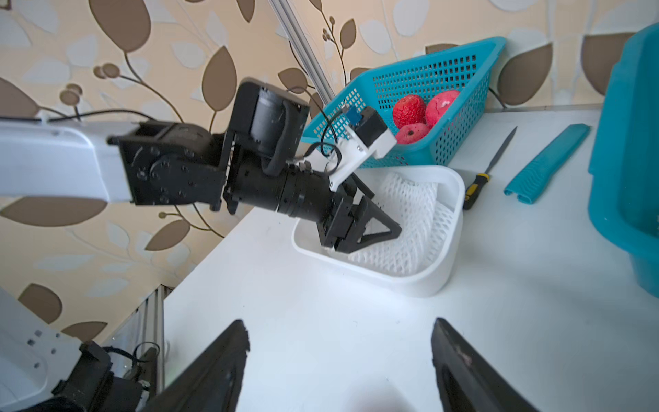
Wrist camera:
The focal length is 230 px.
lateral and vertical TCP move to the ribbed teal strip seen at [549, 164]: Right 26 centimetres / up 0 centimetres.
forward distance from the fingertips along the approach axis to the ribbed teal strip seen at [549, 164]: 21 centimetres.
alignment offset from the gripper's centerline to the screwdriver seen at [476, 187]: Right 19 centimetres / down 4 centimetres.
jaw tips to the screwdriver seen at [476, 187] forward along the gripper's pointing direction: 23 centimetres.
